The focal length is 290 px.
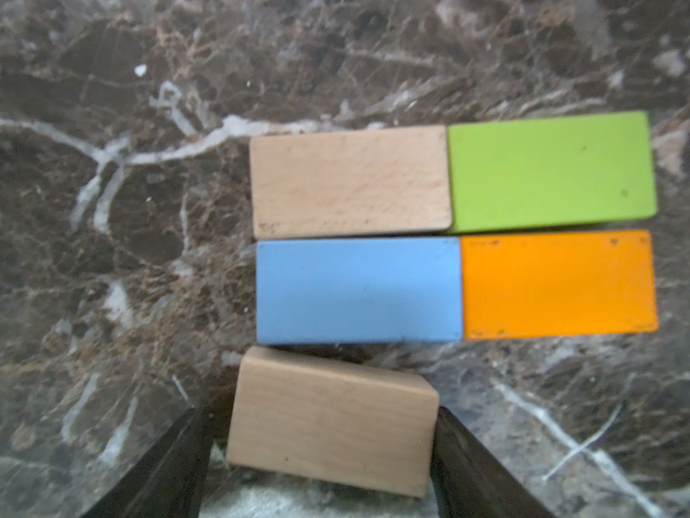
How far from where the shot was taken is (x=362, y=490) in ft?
0.326

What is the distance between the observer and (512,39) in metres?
0.109

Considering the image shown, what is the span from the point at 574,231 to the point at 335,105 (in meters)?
0.091

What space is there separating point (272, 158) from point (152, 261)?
5.4cm

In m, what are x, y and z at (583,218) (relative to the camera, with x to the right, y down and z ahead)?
(0.070, -0.011, 0.094)

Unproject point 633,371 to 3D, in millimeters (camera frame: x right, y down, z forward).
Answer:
(98, 36, 110)

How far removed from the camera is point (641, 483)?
10.9 centimetres

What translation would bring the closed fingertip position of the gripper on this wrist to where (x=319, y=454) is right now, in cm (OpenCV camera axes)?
(0.3, 0.2, -1.3)

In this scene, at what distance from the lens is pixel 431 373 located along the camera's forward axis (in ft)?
0.338

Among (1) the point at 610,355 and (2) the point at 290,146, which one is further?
(1) the point at 610,355

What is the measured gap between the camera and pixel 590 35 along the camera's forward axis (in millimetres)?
112

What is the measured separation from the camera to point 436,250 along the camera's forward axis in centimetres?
8.9

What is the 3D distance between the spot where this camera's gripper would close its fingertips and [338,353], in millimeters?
22

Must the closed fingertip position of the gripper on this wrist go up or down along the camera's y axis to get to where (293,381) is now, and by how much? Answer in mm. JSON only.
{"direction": "up", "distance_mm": 17}

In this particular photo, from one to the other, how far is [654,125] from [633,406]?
92 millimetres

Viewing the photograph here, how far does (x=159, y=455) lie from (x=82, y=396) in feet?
0.161

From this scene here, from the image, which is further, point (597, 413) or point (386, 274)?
point (597, 413)

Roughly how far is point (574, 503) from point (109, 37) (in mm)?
221

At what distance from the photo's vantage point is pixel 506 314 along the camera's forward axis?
3.60 inches

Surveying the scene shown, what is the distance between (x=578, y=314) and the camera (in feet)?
0.308

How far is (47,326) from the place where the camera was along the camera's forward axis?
0.089 meters

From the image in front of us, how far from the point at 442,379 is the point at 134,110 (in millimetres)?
139

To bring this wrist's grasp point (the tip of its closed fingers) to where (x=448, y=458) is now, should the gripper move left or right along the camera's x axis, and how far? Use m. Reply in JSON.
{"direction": "right", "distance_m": 0.038}

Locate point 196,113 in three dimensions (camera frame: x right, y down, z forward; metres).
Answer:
(-0.052, -0.048, 0.097)
